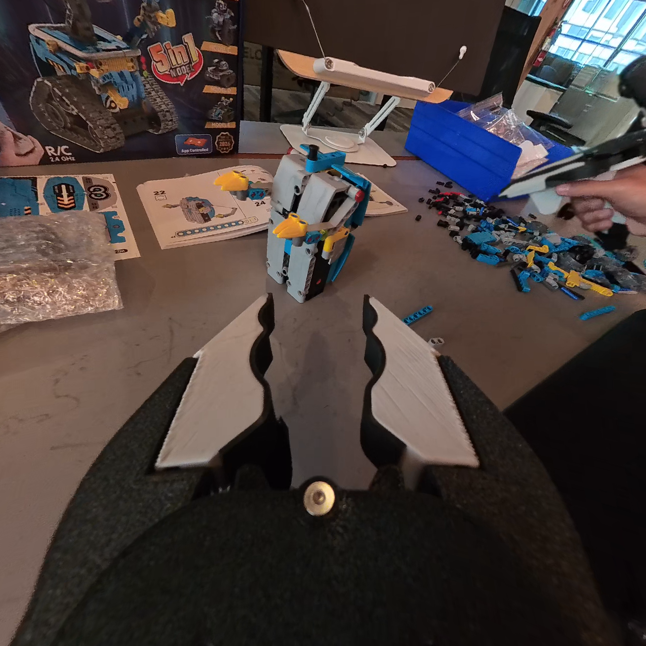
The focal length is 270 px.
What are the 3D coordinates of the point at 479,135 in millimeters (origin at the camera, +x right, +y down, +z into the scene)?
(299, -359, 518)

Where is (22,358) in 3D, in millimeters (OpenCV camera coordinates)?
(-201, 24, 181)

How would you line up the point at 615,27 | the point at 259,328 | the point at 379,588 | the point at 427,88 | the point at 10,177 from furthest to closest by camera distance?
1. the point at 615,27
2. the point at 427,88
3. the point at 10,177
4. the point at 259,328
5. the point at 379,588

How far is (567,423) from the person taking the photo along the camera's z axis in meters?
0.218

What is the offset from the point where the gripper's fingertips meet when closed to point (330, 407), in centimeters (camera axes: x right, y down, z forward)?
(0.6, 7.9, 5.4)

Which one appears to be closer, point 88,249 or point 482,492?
point 482,492

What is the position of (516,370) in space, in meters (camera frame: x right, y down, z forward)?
(0.194, 0.048, 0.272)

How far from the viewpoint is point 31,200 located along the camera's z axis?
278 mm

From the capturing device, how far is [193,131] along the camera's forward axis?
0.387 metres

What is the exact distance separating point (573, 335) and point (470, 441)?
37.6cm

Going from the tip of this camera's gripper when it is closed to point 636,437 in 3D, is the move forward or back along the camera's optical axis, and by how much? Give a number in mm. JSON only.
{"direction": "forward", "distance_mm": 71}

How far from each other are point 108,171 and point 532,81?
18.410 ft

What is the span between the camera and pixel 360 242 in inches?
14.20

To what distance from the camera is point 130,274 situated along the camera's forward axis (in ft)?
0.808

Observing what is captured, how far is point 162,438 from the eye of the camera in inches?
2.60

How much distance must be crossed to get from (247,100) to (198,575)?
3.351 metres

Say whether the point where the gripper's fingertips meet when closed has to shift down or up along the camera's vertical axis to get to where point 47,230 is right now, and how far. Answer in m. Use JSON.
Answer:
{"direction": "up", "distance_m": 0.056}

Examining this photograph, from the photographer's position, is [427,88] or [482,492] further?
[427,88]

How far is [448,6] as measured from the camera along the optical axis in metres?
0.424

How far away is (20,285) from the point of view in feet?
0.571

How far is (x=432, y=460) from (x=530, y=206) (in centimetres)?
74.6

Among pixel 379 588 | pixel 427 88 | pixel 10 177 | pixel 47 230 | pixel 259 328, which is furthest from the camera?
pixel 427 88

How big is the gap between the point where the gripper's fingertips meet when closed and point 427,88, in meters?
0.511

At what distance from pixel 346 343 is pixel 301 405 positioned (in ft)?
0.241

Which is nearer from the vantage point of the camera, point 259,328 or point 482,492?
point 482,492

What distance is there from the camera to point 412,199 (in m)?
0.488

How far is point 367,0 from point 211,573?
1.976 ft
